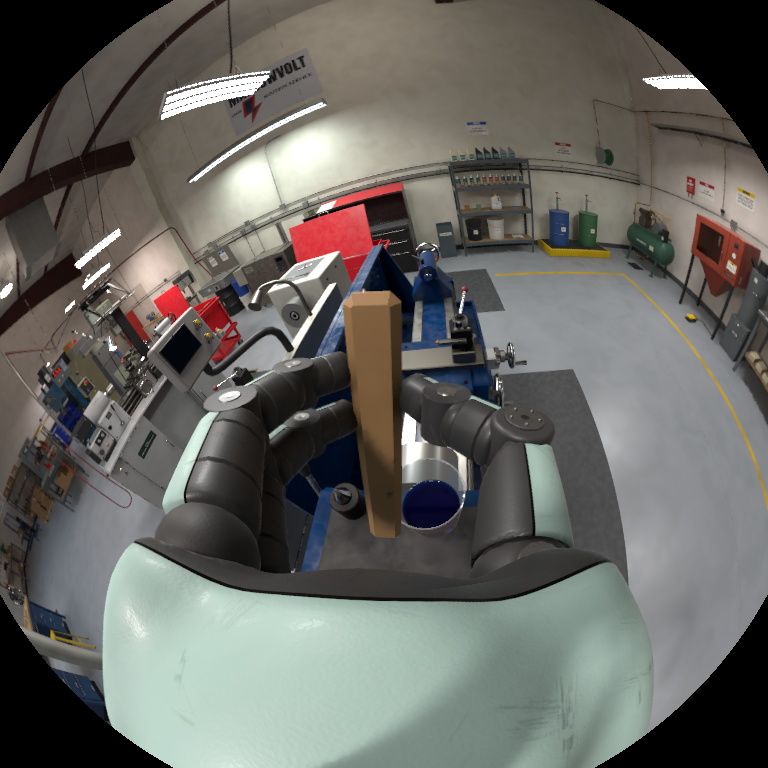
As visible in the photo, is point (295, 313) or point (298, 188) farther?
point (298, 188)

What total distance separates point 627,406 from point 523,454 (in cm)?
246.0

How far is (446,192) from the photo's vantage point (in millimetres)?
3673

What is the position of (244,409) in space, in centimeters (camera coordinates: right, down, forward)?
(-4.9, 0.9, 8.3)

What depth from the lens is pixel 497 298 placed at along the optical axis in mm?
2973

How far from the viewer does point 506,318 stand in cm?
266.8

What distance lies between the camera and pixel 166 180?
332.6 centimetres

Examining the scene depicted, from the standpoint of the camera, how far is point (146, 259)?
492.3 centimetres

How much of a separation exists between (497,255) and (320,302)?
388.9 cm

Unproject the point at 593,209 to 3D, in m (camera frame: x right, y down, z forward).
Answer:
(3.997, -3.329, 3.103)

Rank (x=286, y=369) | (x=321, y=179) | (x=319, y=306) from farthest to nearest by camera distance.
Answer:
1. (x=321, y=179)
2. (x=319, y=306)
3. (x=286, y=369)

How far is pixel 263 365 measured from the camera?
10.785ft

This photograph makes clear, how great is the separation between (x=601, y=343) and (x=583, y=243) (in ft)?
9.579

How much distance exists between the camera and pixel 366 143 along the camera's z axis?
3.151 meters

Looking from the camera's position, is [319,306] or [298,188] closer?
[319,306]

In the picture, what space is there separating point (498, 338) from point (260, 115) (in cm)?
561.2

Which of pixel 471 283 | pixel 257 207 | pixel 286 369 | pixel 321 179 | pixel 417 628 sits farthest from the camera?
pixel 257 207

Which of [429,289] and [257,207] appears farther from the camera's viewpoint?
[257,207]

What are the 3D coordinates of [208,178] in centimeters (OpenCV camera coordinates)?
(-374.0, -437.9, 350.7)

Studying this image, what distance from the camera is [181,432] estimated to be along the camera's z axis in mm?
2408

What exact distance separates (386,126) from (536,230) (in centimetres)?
327.6

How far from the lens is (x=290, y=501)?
0.583 m

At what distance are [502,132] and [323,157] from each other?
3125 mm
